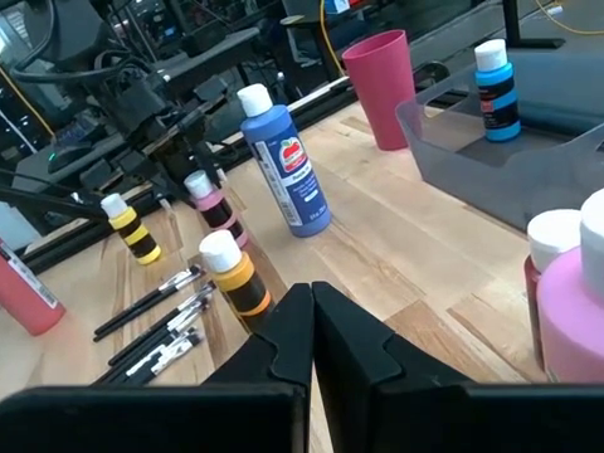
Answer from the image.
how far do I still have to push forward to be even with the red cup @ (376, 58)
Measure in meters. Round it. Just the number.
0.40
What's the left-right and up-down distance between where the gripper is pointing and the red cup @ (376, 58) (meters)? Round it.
right: 0.10 / up: 0.07
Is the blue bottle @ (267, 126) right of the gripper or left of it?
left
